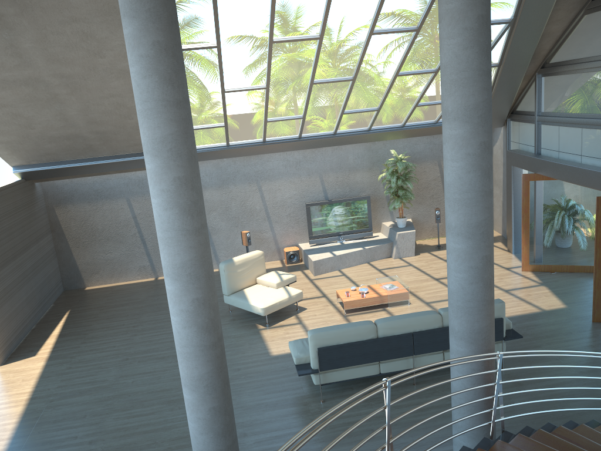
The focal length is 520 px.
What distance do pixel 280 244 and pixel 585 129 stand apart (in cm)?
697

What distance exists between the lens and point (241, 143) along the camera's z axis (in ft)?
35.6

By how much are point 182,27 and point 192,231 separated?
170 inches

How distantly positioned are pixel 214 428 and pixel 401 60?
6.79m

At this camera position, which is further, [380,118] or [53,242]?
[53,242]

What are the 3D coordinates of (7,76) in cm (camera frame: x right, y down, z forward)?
(-425, -216, 755)

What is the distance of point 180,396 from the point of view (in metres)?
7.09

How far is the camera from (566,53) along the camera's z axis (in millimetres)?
8983

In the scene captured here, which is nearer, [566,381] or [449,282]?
[449,282]

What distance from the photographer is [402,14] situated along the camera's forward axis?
7596mm

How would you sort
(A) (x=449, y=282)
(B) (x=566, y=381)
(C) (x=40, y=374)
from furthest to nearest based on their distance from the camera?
(C) (x=40, y=374)
(B) (x=566, y=381)
(A) (x=449, y=282)

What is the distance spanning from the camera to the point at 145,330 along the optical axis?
9.43 meters

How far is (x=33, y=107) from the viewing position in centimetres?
843

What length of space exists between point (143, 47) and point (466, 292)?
3.10 m

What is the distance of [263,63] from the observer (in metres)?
8.22

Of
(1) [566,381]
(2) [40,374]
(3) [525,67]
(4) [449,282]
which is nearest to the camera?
(4) [449,282]

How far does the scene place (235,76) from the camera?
843cm

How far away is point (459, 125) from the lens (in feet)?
13.1

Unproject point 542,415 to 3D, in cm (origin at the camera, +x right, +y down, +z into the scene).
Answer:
(276, 217, 594)

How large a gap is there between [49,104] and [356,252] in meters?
6.81

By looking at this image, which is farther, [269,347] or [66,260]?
[66,260]

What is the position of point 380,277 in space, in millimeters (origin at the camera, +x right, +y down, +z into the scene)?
(1672, 1092, 10944)

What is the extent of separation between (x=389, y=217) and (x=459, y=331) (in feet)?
28.7
